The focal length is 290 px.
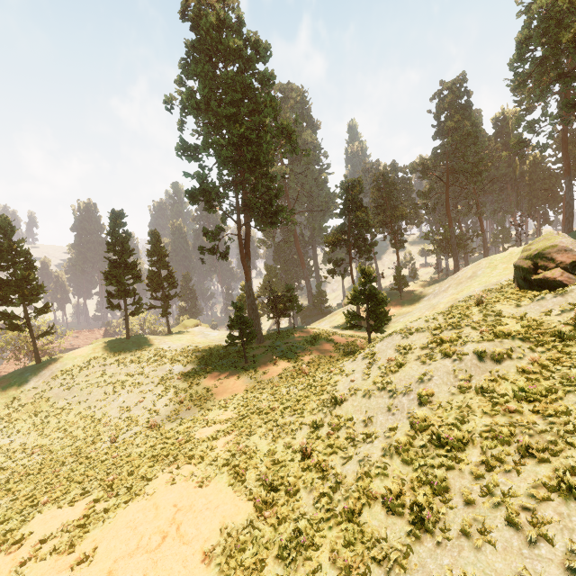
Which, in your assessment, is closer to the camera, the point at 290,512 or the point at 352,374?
the point at 290,512

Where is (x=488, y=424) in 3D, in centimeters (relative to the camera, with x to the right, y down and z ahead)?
(584, 398, 841)

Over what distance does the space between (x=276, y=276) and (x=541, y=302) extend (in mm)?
53658

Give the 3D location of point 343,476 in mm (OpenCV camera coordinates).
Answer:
(1818, 6194, 9461)

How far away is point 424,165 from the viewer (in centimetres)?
5569

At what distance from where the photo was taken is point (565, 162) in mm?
45062

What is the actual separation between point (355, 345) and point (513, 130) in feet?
228

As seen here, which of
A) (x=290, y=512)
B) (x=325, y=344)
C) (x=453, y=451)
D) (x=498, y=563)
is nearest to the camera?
(x=498, y=563)

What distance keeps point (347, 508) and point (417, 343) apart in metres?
8.50

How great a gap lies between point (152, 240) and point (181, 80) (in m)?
21.4

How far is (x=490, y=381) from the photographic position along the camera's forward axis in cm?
992

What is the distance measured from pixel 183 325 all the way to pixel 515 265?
47.6m

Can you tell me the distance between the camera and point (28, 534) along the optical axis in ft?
37.8

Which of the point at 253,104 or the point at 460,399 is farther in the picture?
the point at 253,104

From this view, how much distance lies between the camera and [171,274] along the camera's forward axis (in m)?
45.7

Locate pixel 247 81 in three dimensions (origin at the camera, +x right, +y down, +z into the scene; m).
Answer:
(-4.42, -22.30, 31.09)

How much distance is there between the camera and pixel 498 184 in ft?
225

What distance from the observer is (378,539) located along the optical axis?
7285 millimetres

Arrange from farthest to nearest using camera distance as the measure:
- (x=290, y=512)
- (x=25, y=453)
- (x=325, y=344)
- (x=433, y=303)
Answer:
(x=433, y=303), (x=325, y=344), (x=25, y=453), (x=290, y=512)

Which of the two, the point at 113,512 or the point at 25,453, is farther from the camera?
the point at 25,453

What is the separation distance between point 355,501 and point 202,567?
16.7 ft

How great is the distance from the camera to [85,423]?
2386 centimetres

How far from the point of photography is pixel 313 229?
76.3m
